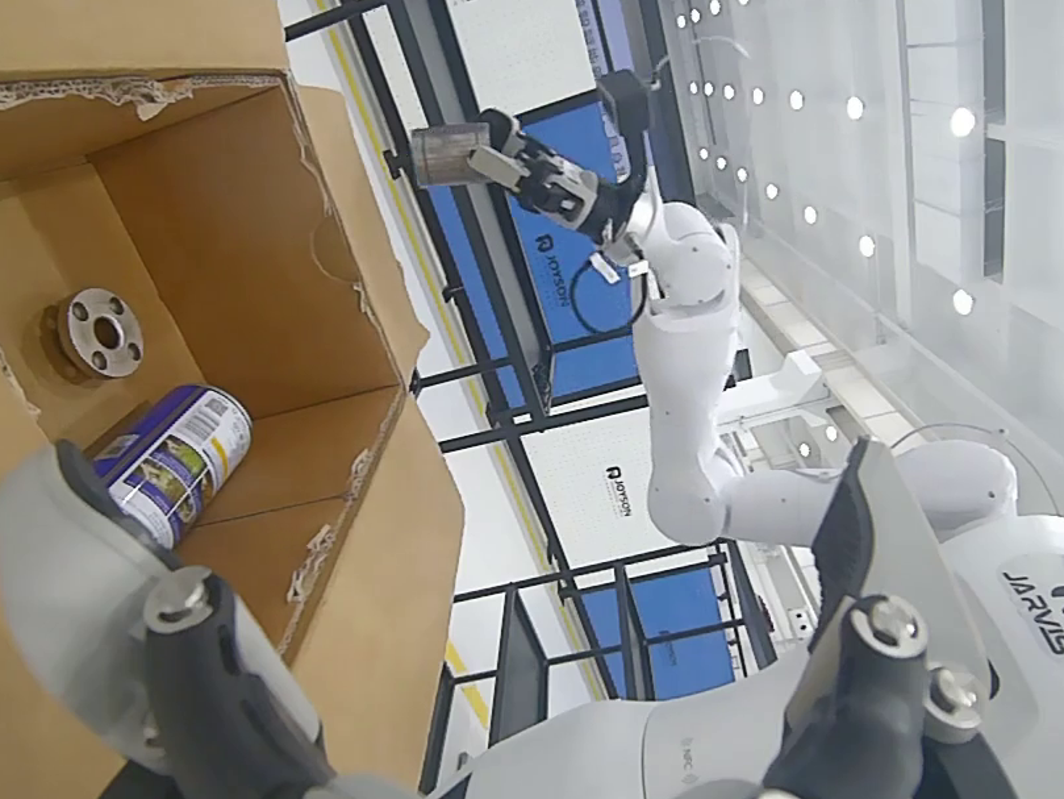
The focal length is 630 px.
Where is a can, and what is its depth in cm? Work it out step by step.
Position in the image: (184, 458)
Opposite edges: (140, 416), (218, 493)
Size in pixels = √((218 - 140)² + (493 - 416)²) = 110 px
Physical size ≈ 6.3 cm
Distance from the camera = focal length · physical size / size in pixels = 630 · 6.3 / 110 = 36.1 cm
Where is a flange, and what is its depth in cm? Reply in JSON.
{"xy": [95, 333], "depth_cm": 37.9}
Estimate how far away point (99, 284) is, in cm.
40.4
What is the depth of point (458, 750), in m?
2.086
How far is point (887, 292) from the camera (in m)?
5.805
